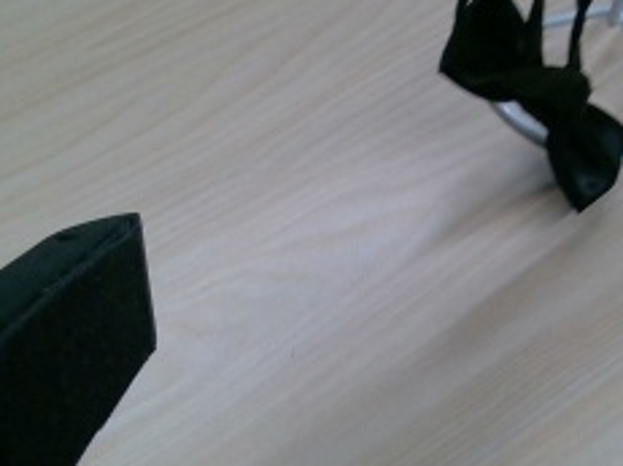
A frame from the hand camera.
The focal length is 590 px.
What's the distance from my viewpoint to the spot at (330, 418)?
About 23.1 centimeters.

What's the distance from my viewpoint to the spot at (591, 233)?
About 24.5 centimeters.

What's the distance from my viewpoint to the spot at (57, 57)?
About 34.0 centimeters.

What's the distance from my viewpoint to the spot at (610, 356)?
About 22.1 centimeters.

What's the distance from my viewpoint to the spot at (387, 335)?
About 24.1 centimeters.

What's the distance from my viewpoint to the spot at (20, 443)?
About 6.8 centimeters.

